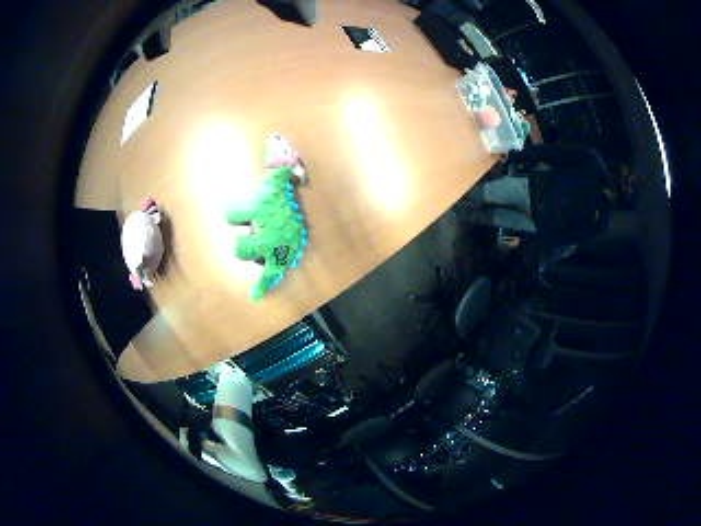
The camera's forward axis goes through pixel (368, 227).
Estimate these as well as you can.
Where along the depth axis is the surface at <349, 358>, counting from the camera?
(A) 242 mm (B) 703 mm (C) 1197 mm (D) 412 mm
-> C
Checking: how far is the surface at <445, 178> from my camera right now?
(A) 2296 mm (B) 517 mm (C) 245 mm (D) 1089 mm
-> B
Between the surface at <500, 288> and the surface at <270, 292>, which is at greater depth?
(A) the surface at <500, 288> (B) the surface at <270, 292>
-> A
What's the camera depth reading for the surface at <253, 123>?
(A) 176 mm (B) 88 mm (C) 125 mm (D) 249 mm
-> D
What is the Euclidean distance between the surface at <257, 130> and the surface at <270, 292>?
(A) 1291 mm (B) 165 mm (C) 328 mm (D) 650 mm
-> C
Judging from the image, how far is the surface at <500, 288> from the surface at <450, 95>?
(A) 1047 mm (B) 4062 mm (C) 2062 mm
-> C
Estimate the distance that separates the surface at <445, 178> and the surface at <253, 123>.
(A) 565 mm (B) 924 mm (C) 345 mm
-> A
The surface at <257, 130> — depth?
(A) 943 mm (B) 256 mm (C) 491 mm (D) 133 mm
-> B
